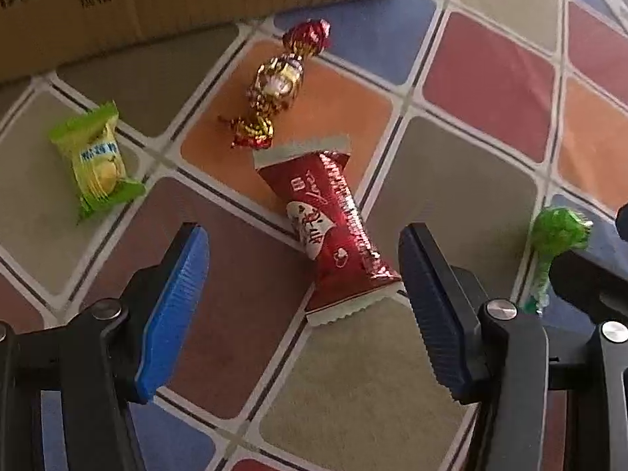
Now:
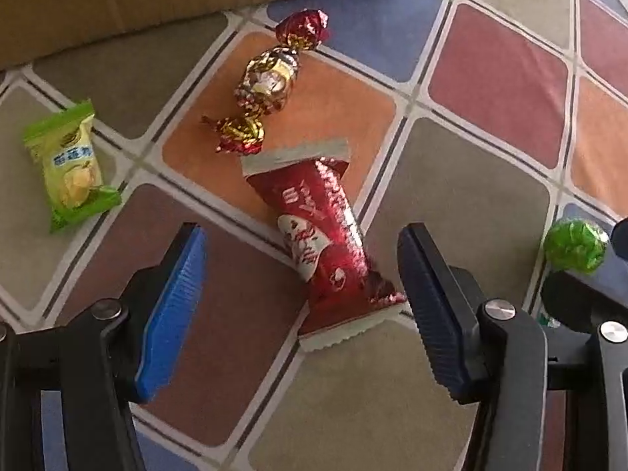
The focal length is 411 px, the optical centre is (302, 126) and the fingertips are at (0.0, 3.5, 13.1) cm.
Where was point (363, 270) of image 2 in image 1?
[363, 249]
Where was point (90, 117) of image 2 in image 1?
[114, 117]
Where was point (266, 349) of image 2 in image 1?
[275, 325]
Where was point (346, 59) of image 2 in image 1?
[346, 64]
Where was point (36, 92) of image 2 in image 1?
[61, 96]
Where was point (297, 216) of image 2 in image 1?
[303, 201]
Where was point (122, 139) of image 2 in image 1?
[143, 137]
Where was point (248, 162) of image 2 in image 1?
[259, 156]
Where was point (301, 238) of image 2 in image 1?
[307, 221]
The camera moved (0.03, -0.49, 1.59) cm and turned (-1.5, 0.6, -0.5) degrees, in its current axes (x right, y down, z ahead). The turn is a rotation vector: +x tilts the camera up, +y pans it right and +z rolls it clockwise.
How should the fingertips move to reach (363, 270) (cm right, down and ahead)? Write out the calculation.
Same point in image 1: (363, 249)
Lens distortion: small
Corrected for the turn = (363, 249) rotated by (1.5, -0.6, 0.5) degrees = (357, 238)
Parallax in y = 238 - 270 = -32 px
Pixels from centre = 238 - 126 = 112 px
Depth = (focal length · move down - pixels from centre · move ahead) / parallax = (411 · (-0.49) - 112 · 1.59) / (-32) = (-201.39 - 178.08) / (-32) = -379.47 / (-32) = 11.9 cm
Right of the camera ≈ 1.9 cm
Down from the camera ≈ 4.3 cm
From the fingertips = (right, down, depth) - fingertips = (1.9, 4.3, 11.9) - (0.0, 3.5, 13.1) = (1.9, 0.8, -1.2) cm
Between the fingers? yes
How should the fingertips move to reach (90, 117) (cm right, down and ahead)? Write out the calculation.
Same point in image 1: (114, 117)
Lens distortion: too large to triangulate
Estimated depth ≈ 13.1 cm
Right of the camera ≈ -7.5 cm
Down from the camera ≈ -0.3 cm
From the fingertips = (right, down, depth) - fingertips = (-7.5, -0.3, 13.1) - (0.0, 3.5, 13.1) = (-7.5, -3.8, 0.0) cm
Between the fingers? no
